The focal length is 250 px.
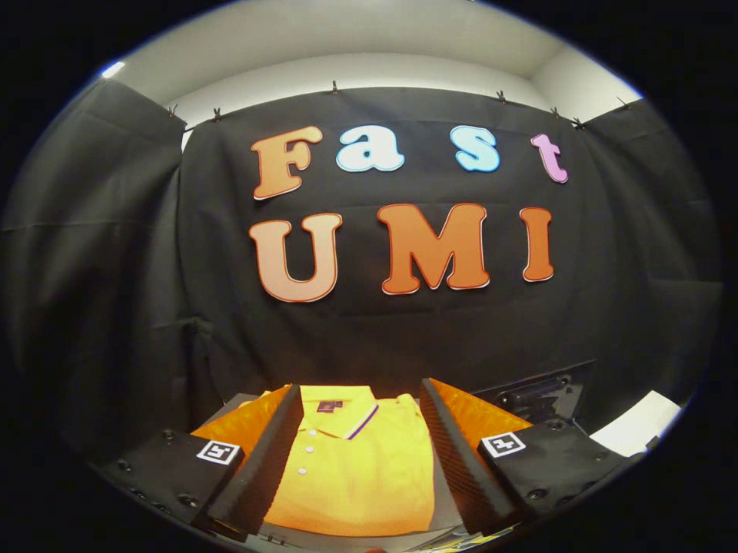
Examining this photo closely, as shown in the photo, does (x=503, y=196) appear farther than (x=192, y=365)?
Yes

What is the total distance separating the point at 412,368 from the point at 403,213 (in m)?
0.609

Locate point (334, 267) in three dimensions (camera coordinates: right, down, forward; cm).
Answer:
(-10.9, -3.3, 79.0)

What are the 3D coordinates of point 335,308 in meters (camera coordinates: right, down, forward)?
(-0.109, 0.120, 0.800)

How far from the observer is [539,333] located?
0.802 meters

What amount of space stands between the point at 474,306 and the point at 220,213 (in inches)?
39.55

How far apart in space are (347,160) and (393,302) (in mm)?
592

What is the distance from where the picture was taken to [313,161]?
2.581ft

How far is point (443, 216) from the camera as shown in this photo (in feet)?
2.545

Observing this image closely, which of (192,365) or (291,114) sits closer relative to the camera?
(192,365)

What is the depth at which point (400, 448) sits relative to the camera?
0.858 feet

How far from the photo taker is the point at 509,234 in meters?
0.777

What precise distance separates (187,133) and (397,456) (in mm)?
1496

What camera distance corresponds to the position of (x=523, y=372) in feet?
2.655

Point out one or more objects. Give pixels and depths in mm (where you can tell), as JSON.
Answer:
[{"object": "folded yellow polo shirt", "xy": [356, 468]}, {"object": "black cloth wall", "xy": [383, 338], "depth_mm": 804}]

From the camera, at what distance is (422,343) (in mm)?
805

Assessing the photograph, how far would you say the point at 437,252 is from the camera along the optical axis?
0.780 meters
